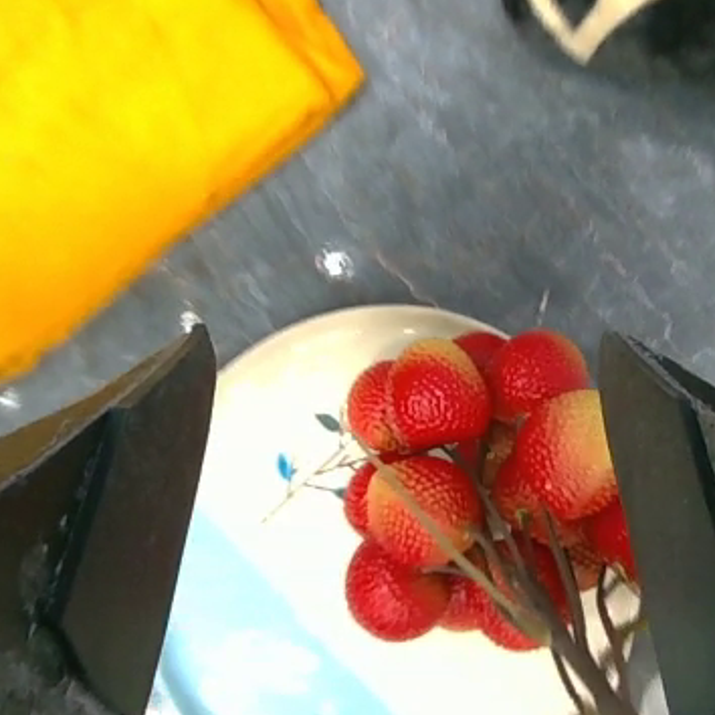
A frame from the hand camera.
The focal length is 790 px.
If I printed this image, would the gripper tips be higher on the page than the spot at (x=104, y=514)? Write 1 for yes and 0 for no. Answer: 1
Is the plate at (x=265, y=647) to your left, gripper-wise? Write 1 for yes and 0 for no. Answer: 1
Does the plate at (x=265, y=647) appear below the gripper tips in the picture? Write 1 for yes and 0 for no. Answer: 1
